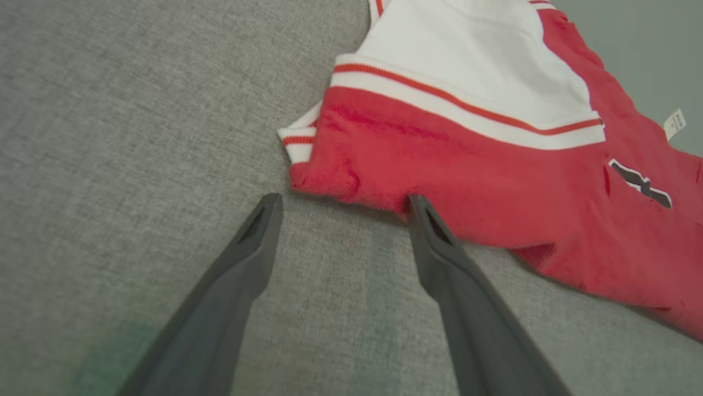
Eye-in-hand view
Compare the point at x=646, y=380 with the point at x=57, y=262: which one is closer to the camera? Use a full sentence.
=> Of the point at x=646, y=380 and the point at x=57, y=262, the camera is closer to the point at x=57, y=262.
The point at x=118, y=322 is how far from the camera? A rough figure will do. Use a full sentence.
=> The point at x=118, y=322 lies at roughly 8cm from the camera.
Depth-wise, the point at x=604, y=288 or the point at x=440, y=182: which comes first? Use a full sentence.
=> Weighing the point at x=604, y=288 against the point at x=440, y=182 for camera distance, the nearer is the point at x=440, y=182.
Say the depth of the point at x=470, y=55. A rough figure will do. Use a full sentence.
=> The camera sees the point at x=470, y=55 at a depth of 16cm.
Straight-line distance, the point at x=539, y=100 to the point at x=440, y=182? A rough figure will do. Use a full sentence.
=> The point at x=539, y=100 and the point at x=440, y=182 are 10cm apart.
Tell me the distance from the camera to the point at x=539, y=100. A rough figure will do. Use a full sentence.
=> The image puts the point at x=539, y=100 at a depth of 17cm.
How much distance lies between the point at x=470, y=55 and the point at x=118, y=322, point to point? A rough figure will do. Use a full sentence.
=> The point at x=118, y=322 lies at a distance from the point at x=470, y=55 of about 19cm.
